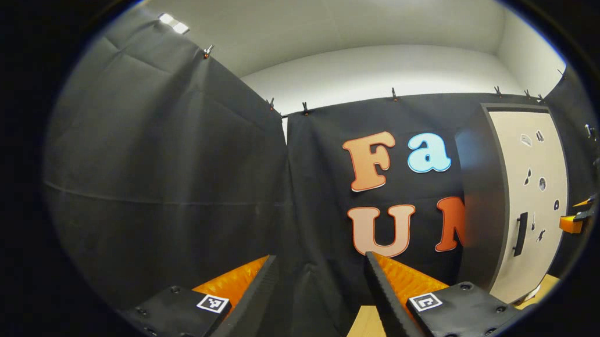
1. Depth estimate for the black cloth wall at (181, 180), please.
approximately 0.402 metres
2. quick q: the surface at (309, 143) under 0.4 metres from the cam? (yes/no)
no
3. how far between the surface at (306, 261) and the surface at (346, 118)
approximately 0.913 metres
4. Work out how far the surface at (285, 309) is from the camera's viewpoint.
approximately 0.579 metres
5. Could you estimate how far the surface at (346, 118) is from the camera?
approximately 1.010 metres
